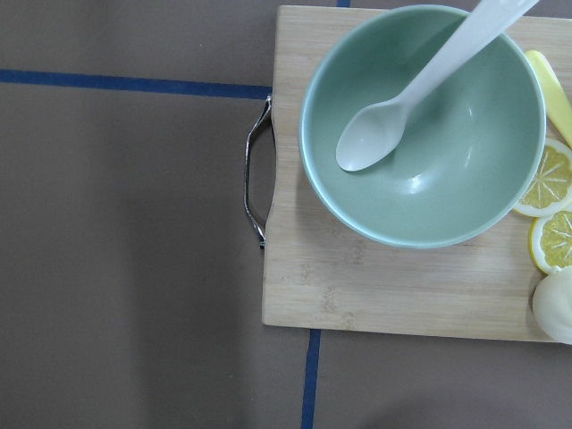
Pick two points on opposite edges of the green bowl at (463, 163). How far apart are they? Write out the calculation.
Real span ≈ 13.6 cm
Opposite edges: (318, 68), (526, 188)
Apparent span = √((526 − 318)² + (188 − 68)²) = 240 px
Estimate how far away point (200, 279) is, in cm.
33.6
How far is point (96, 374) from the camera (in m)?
0.346
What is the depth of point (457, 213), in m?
0.256
